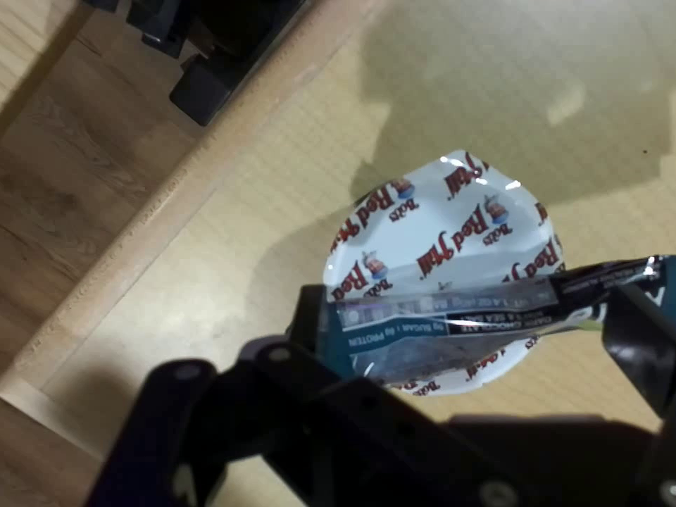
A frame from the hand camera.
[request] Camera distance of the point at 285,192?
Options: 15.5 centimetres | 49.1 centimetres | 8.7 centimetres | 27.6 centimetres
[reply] 27.6 centimetres
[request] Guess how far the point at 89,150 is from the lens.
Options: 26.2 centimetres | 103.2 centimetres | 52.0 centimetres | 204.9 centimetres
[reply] 103.2 centimetres
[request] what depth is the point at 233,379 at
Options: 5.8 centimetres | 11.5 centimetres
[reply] 11.5 centimetres
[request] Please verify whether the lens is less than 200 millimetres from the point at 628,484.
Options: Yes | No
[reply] Yes
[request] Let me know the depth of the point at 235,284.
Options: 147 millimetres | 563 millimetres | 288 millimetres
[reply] 288 millimetres
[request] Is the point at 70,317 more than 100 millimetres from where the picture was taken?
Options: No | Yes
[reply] Yes
